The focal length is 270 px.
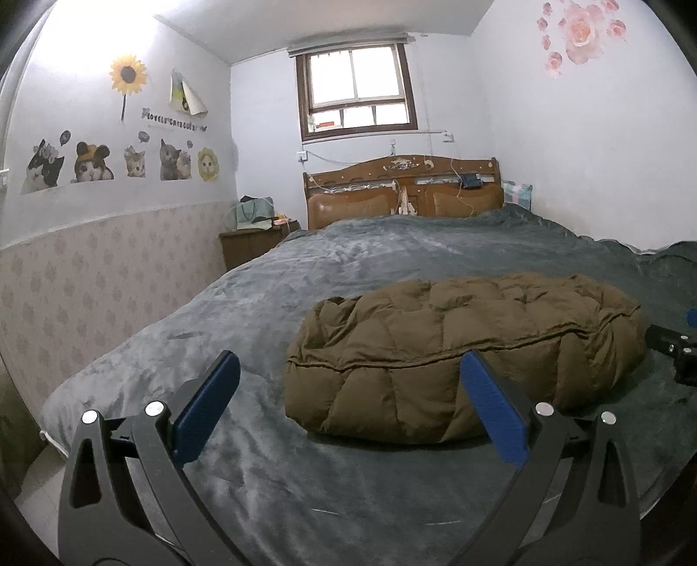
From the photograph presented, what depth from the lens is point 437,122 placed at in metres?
2.09

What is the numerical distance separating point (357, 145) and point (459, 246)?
62.54 inches

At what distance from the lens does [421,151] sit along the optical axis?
220.5 cm

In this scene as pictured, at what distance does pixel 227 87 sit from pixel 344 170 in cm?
161.2

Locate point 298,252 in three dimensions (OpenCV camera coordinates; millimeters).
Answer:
(-248, -149, 1382)

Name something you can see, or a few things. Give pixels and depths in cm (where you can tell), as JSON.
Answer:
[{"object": "window", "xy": [355, 94]}, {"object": "wooden headboard", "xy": [405, 188], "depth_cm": 221.9}, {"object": "patterned wall", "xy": [96, 279]}, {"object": "bed", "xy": [349, 261], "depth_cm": 110.5}, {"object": "bedside cabinet", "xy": [253, 242], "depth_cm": 215.8}]

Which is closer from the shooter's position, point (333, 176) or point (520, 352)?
point (520, 352)

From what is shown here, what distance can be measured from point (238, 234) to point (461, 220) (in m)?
1.78

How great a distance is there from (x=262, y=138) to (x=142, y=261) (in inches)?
68.16

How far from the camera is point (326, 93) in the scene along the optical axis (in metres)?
2.20

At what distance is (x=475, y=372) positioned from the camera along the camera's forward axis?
102 millimetres

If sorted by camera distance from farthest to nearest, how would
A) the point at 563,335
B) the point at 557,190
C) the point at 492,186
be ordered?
the point at 492,186
the point at 557,190
the point at 563,335

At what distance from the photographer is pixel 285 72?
82.37 inches

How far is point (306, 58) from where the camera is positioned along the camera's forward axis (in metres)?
2.04

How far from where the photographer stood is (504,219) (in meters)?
1.74

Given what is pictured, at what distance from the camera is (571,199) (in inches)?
40.84

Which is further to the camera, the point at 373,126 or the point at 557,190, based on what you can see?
the point at 373,126

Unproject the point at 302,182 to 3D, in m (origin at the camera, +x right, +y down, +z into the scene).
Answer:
(-0.426, -0.945, 2.453)
